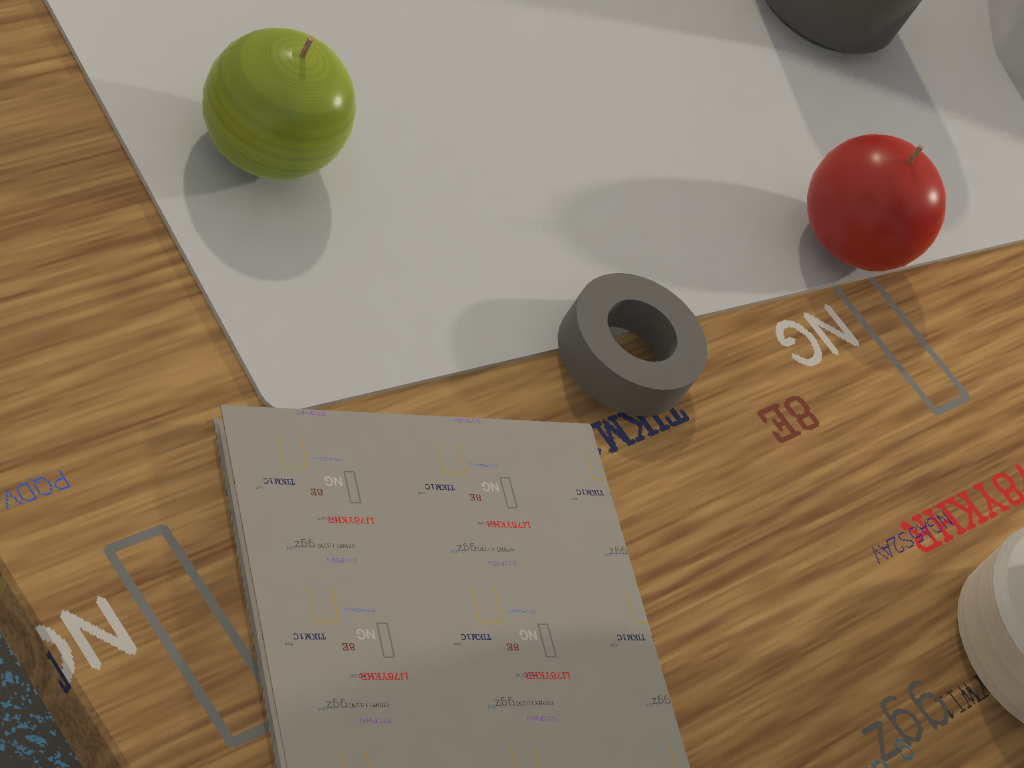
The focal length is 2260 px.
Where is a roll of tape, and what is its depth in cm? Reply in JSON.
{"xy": [620, 368], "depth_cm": 91.7}
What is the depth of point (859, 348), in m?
1.02
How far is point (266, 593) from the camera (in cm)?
79.7
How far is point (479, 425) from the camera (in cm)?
88.4
